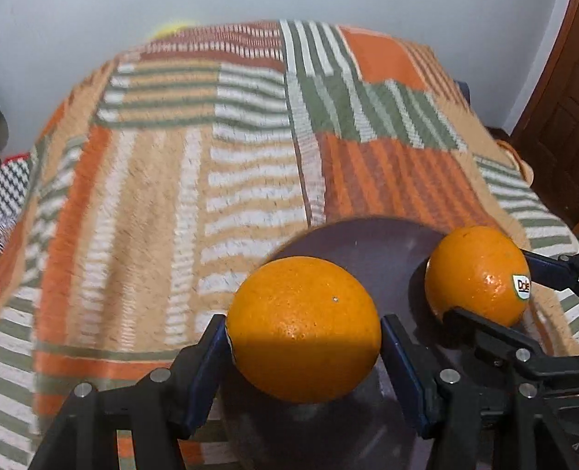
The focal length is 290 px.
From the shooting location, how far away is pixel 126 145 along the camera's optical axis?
211 millimetres

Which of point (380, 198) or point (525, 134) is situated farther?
point (525, 134)

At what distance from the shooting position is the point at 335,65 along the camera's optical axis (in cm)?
32.6

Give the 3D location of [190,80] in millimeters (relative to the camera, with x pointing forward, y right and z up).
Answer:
(250, -104, 159)

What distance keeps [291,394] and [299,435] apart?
0.047 meters

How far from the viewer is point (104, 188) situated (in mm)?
182

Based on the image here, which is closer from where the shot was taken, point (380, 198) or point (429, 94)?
point (380, 198)

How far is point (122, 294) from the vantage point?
0.162m

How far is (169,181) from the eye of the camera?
213 millimetres

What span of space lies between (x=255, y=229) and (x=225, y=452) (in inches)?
5.58

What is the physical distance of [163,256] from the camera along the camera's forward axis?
18.6 centimetres

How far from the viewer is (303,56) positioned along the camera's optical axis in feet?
1.069

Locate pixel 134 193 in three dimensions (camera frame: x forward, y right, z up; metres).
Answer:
(0.194, -0.119, 0.033)

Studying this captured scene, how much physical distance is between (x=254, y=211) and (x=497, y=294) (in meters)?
0.165

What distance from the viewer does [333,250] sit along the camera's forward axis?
17.4 cm

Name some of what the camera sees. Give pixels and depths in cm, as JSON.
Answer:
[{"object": "dark purple plate", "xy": [352, 457], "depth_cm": 11.3}, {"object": "Dole orange", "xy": [475, 272], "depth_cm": 12.0}, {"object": "striped patchwork blanket", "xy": [167, 189], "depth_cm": 21.0}]

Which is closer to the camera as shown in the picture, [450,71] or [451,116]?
[451,116]
